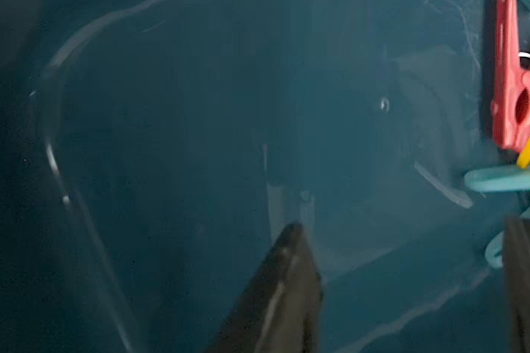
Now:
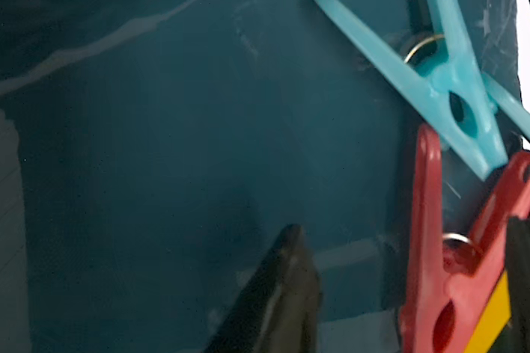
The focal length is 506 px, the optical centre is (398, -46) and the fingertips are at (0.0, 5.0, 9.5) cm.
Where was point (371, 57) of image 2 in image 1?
out of view
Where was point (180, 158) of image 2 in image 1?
[356, 2]
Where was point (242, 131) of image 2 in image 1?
out of view
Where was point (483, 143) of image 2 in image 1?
out of view
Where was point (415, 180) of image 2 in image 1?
[498, 17]
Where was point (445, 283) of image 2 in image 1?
[521, 76]
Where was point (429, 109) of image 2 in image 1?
out of view
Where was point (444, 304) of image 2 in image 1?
[521, 89]
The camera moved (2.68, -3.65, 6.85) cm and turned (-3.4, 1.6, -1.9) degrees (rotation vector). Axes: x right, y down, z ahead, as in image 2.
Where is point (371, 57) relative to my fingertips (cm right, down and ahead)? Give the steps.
Same point in image 1: out of view, so can't triangulate
Depth by eye ≈ 11.0 cm
Right of the camera = (x - centre x) * depth / focal length = (371 - 398) * 11.0 / 506 = -0.6 cm
Down from the camera = (y - centre y) * depth / focal length = (57 - (-46)) * 11.0 / 506 = 2.2 cm
From the fingertips = (right, down, depth) - fingertips = (-0.6, 2.2, 11.0) - (0.0, 5.0, 9.5) = (-0.6, -2.8, 1.5) cm
Between the fingers? no
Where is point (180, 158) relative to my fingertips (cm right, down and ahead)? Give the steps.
Same point in image 1: (356, 2)
Lens distortion: small
Without the rotation = (356, 2) rotated by (3.4, -1.6, 1.9) degrees = (341, -30)
Shift in y = -30 - 158 = -188 px
Pixels from centre = -30 - (-46) = 16 px
Depth = (focal length * move down - pixels from centre * move ahead) / shift = (506 * (-3.65) - 16 * 6.85) / (-188) = (-1846.9 - 109.6) / (-188) = -1956.5 / (-188) = 10.4 cm
Right of the camera ≈ -4.5 cm
Down from the camera ≈ 4.0 cm
From the fingertips = (right, down, depth) - fingertips = (-4.5, 4.0, 10.4) - (0.0, 5.0, 9.5) = (-4.5, -1.0, 0.9) cm
Between the fingers? maybe
